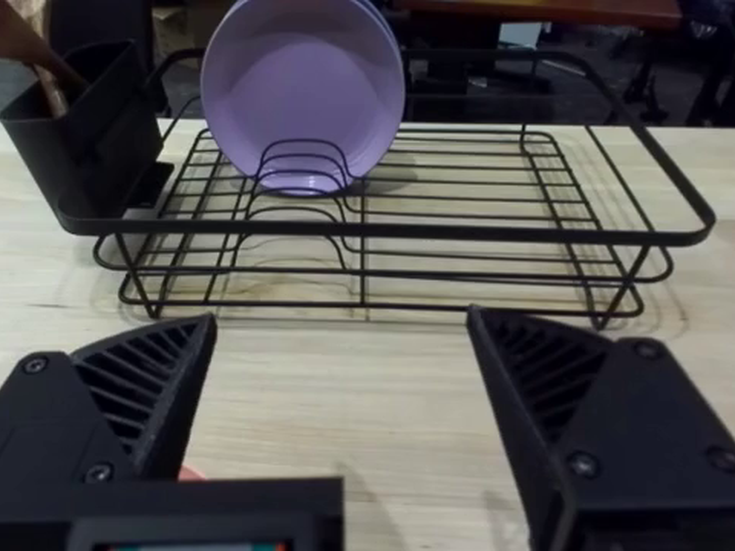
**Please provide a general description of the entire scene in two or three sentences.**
A black wire dish rack stands on a pale wooden tabletop, with purple dishware upright in its left half and a black utensil holder attached at its left end. Two black gripper fingers extend into the foreground from either side. A darker area with a reddish-brown surface and furniture legs is visible in the background.

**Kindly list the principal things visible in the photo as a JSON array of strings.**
["dish rack", "purple plate", "utensil holder", "wooden utensil", "wooden tabletop", "gripper fingers"]

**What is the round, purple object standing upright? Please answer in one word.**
Plate

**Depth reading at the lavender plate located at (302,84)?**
47 cm.

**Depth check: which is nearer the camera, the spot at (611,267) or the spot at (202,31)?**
The spot at (611,267).

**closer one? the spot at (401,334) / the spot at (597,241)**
The spot at (597,241).

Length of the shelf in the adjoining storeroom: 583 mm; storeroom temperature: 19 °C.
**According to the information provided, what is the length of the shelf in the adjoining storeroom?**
It is 583 mm.

